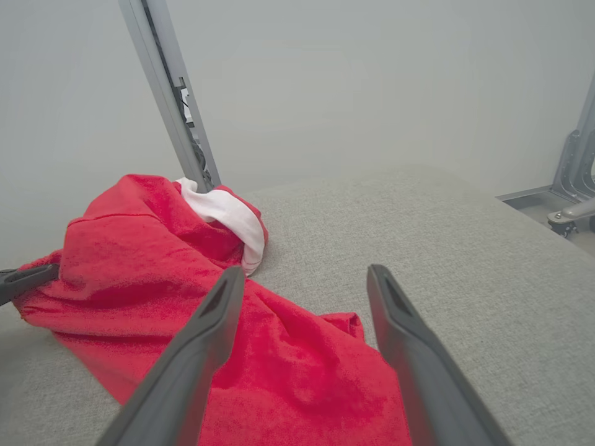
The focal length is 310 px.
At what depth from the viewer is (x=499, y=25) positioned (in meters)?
0.680

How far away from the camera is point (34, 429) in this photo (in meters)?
0.163

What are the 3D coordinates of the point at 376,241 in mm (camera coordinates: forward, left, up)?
(282, -73, -17)

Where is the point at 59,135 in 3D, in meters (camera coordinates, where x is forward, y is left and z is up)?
(0.607, 0.467, 0.172)

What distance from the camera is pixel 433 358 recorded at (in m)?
0.066

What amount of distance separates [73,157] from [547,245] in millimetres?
783

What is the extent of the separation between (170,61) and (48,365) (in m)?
0.576

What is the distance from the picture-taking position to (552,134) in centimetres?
83.0

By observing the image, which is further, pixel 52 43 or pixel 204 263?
pixel 52 43

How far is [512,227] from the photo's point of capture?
28.1 cm

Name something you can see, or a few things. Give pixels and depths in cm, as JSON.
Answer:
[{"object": "garment", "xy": [184, 285], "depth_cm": 19.2}]

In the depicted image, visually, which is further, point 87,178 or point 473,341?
point 87,178

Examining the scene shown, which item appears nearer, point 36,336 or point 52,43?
point 36,336

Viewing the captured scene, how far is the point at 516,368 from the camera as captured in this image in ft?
0.535

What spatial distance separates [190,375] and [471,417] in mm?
57

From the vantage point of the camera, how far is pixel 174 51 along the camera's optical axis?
1.958 feet

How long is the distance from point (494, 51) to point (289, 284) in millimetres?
781

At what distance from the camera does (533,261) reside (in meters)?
0.238
